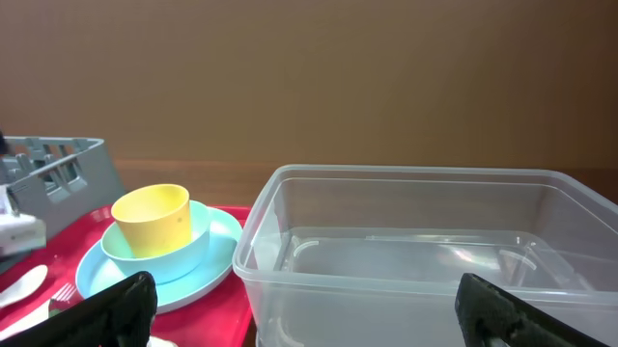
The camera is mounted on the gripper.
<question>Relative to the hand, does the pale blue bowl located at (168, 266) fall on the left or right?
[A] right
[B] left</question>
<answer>B</answer>
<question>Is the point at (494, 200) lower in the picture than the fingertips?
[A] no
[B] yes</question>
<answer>A</answer>
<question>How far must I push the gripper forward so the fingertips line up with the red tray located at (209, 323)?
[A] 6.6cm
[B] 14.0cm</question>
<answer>B</answer>
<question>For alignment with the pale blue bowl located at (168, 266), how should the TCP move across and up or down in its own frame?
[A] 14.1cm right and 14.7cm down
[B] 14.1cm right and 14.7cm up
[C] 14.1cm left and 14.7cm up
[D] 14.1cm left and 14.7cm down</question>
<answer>D</answer>
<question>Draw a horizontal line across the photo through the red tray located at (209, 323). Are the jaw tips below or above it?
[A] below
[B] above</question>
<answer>B</answer>
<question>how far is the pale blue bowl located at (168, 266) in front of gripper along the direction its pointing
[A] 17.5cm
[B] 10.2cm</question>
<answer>A</answer>
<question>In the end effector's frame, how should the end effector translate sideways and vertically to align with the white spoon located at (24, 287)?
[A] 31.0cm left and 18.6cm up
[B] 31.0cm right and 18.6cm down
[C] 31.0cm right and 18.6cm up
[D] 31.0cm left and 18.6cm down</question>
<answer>D</answer>
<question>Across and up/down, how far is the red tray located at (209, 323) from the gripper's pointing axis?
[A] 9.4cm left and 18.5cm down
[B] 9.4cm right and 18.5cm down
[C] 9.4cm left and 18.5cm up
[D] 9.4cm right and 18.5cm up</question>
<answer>A</answer>
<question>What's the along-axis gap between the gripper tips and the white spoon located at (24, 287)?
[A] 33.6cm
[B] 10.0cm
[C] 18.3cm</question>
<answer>C</answer>
